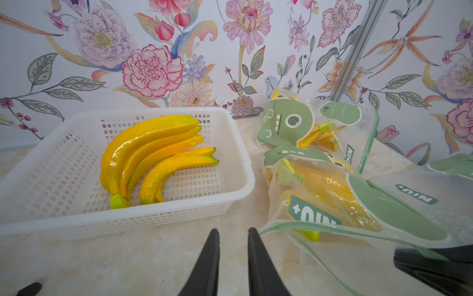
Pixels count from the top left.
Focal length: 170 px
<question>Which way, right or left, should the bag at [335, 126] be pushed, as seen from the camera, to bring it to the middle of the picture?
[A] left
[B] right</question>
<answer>A</answer>
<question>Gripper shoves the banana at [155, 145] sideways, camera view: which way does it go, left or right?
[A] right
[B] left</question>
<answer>B</answer>
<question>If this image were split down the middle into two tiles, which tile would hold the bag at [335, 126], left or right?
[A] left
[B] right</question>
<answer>B</answer>
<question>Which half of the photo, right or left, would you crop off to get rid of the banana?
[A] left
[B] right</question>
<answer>A</answer>
